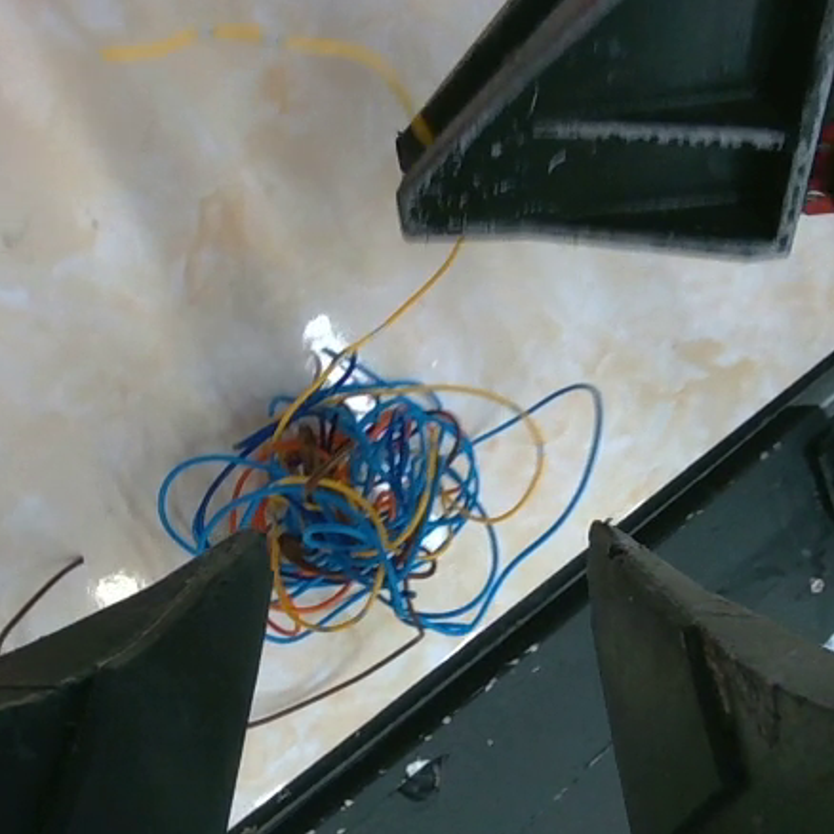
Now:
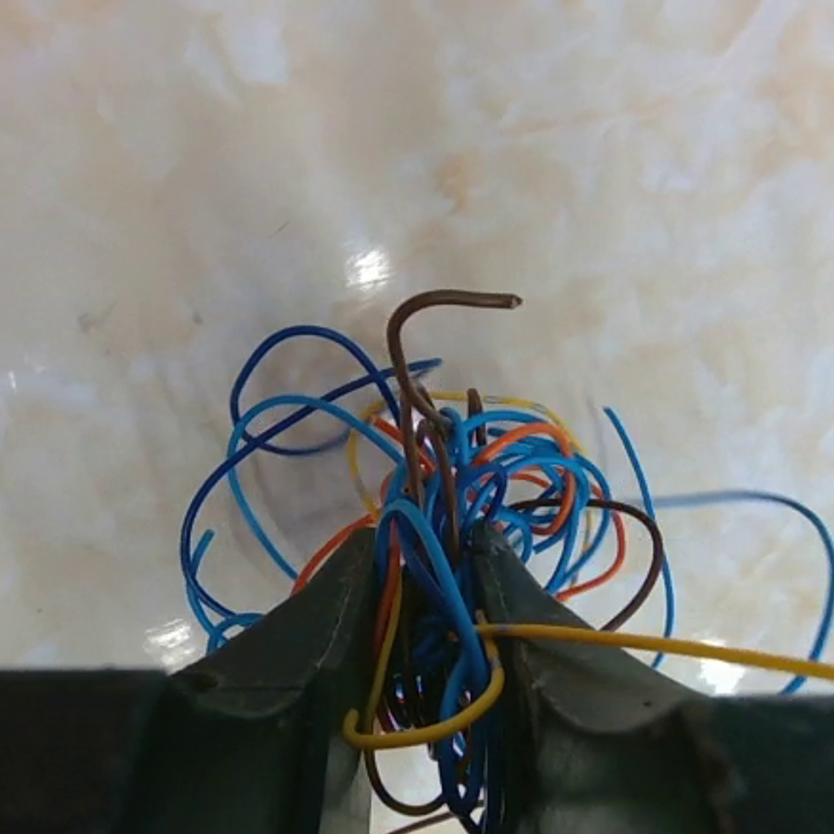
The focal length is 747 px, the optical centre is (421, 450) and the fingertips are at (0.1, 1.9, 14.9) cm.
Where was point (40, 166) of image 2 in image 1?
out of view
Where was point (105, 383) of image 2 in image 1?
[35, 286]
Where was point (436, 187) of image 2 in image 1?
[263, 94]
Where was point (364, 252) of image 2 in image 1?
[215, 156]
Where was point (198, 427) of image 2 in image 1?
[115, 308]
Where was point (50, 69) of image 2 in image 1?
out of view
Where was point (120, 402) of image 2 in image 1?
[49, 299]
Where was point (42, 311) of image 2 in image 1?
out of view
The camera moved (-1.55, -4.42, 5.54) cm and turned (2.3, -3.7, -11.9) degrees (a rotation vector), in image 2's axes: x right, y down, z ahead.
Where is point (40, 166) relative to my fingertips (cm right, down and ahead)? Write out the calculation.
Match in image 1: out of view, so can't triangulate
Depth: about 15.3 cm
Right of the camera = (x - centre x) * depth / focal length = (40 - 421) * 15.3 / 747 = -7.8 cm
Down from the camera = (y - centre y) * depth / focal length = (166 - 450) * 15.3 / 747 = -5.8 cm
From the fingertips = (right, down, depth) - fingertips = (-7.8, -5.8, 15.3) - (0.1, 1.9, 14.9) = (-7.9, -7.7, 0.4) cm
Between the fingers? no
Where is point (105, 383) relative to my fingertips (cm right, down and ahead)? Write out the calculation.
Match in image 1: (35, 286)
Lens distortion: small
With the camera's turn undone = (35, 286) rotated by (-2.3, 3.7, 11.9) degrees = (134, 253)
Parallax in y = 253 - 383 = -130 px
Pixels from centre = 253 - 450 = -197 px
Depth = (focal length * move down - pixels from centre * move ahead) / parallax = (747 * (-4.42) - (-197) * 5.54) / (-130) = (-3301.74 - (-1091.38)) / (-130) = -2210.36 / (-130) = 17.0 cm
Right of the camera = (x - centre x) * depth / focal length = (105 - 421) * 17.0 / 747 = -7.2 cm
Down from the camera = (y - centre y) * depth / focal length = (383 - 450) * 17.0 / 747 = -1.5 cm
From the fingertips = (right, down, depth) - fingertips = (-7.2, -1.5, 17.0) - (0.1, 1.9, 14.9) = (-7.3, -3.4, 2.1) cm
Between the fingers? no
